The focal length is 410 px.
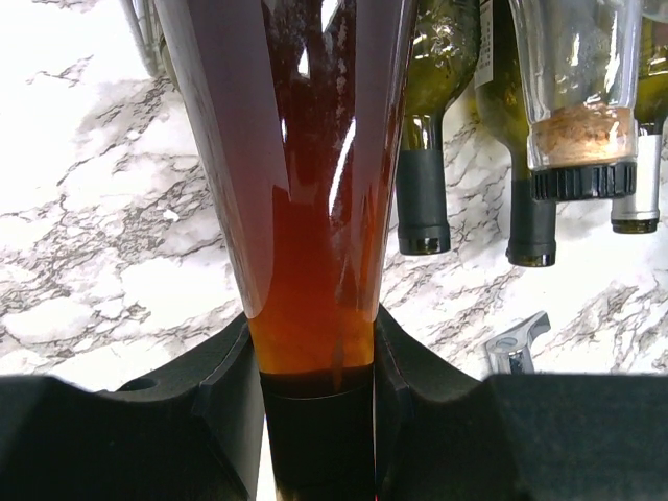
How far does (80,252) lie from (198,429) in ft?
0.643

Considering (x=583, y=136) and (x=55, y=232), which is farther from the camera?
(x=55, y=232)

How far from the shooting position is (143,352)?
0.234 metres

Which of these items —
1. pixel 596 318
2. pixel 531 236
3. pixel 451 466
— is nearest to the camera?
pixel 451 466

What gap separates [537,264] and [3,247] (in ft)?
1.007

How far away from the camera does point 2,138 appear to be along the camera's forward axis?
203mm

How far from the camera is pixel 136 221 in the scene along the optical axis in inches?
8.94

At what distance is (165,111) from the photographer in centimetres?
22.7

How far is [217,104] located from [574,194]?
102 mm

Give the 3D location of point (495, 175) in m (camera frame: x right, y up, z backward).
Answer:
(0.118, 0.060, -0.305)

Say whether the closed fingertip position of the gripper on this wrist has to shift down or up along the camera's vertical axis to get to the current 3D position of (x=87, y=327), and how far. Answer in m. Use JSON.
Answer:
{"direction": "down", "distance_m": 0.021}

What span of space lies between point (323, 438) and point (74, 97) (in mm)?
214

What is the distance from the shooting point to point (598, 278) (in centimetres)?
35.1

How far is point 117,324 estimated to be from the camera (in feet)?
0.750

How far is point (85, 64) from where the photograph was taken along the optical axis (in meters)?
0.212

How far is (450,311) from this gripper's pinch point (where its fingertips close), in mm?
179

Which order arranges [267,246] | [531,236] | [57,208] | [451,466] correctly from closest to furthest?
1. [451,466]
2. [267,246]
3. [57,208]
4. [531,236]

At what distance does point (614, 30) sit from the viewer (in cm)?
11.4

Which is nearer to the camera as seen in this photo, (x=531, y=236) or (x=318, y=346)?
(x=318, y=346)

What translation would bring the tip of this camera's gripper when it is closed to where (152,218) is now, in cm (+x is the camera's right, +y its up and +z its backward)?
(-9.7, 4.0, -8.1)

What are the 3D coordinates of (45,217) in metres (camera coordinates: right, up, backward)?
(-0.153, 0.020, -0.212)

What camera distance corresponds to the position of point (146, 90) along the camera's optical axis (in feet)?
0.730

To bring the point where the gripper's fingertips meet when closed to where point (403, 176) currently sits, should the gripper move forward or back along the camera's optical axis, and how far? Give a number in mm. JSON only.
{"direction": "forward", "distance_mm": 75}

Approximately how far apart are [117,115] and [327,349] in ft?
0.635

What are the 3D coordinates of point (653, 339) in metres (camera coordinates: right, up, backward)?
(0.299, -0.080, -0.383)

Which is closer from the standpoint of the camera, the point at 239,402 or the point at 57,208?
the point at 239,402

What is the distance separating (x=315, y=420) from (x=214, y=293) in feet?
0.510
